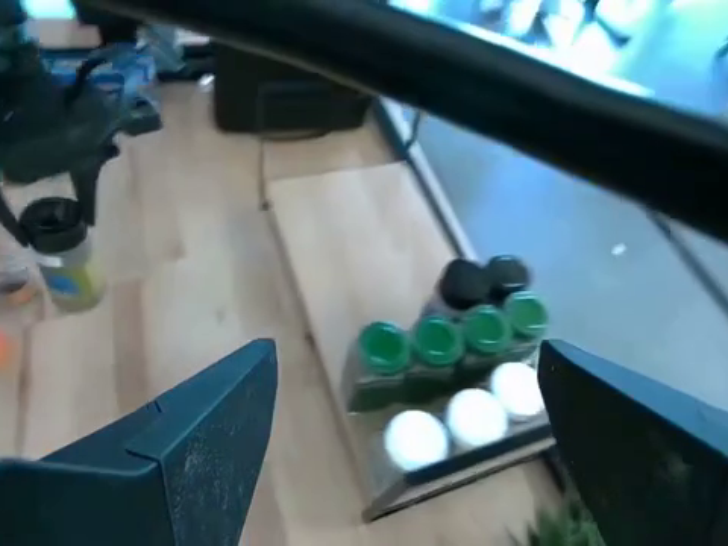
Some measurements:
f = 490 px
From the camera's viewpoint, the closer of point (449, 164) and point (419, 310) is point (419, 310).
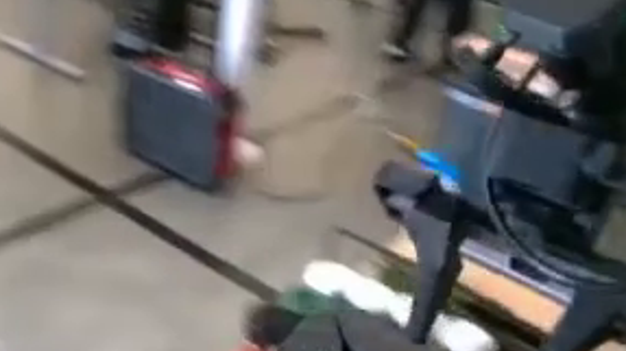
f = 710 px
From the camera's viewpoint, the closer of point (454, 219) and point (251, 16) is point (454, 219).
